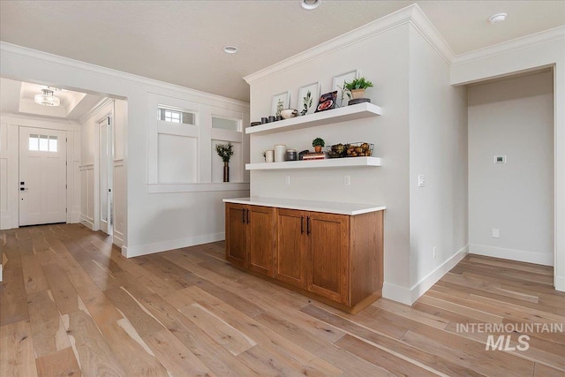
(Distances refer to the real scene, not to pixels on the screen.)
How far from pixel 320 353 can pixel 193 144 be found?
4.04m

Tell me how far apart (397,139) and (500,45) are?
1812 millimetres

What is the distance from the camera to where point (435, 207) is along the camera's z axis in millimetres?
3098

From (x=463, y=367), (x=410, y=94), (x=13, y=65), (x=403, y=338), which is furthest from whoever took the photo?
(x=13, y=65)

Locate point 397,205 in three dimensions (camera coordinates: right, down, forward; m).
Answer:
(1.08, 0.16, 2.64)

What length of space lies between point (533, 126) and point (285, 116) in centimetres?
322

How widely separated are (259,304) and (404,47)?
272cm

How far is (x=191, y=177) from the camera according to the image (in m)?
4.96

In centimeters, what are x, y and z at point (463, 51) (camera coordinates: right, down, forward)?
(213, -161, 330)

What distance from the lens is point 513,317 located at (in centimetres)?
231

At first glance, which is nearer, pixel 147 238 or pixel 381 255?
pixel 381 255

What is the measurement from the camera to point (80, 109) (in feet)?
20.1

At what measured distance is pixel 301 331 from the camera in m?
2.14

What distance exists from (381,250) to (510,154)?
2602 mm

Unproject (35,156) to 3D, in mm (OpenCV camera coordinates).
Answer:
(-5880, -757, 6691)

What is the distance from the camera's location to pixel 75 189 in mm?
7230

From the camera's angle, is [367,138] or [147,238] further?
[147,238]

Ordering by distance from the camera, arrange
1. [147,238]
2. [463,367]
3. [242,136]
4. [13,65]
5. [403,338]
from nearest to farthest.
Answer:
1. [463,367]
2. [403,338]
3. [13,65]
4. [147,238]
5. [242,136]

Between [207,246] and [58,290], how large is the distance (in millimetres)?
2120

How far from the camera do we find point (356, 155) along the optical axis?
270 cm

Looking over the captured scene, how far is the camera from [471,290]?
2857mm

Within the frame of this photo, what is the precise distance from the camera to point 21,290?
2912mm
